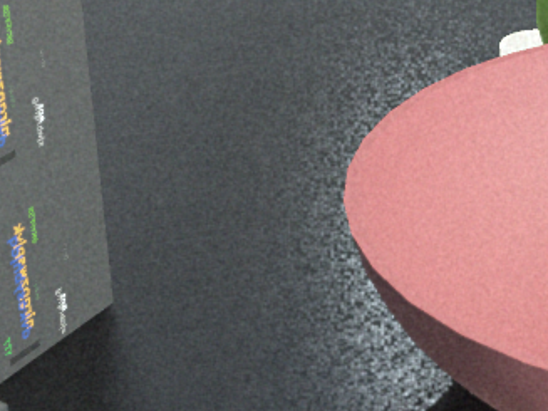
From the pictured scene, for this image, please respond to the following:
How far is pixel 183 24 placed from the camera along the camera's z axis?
64.5cm

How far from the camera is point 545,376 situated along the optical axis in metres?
0.355

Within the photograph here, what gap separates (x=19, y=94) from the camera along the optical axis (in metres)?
0.430

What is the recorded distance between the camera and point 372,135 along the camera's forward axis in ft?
1.469

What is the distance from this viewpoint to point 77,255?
1.515 ft

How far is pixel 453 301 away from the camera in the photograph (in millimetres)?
440

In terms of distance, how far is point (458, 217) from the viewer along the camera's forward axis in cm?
46.4
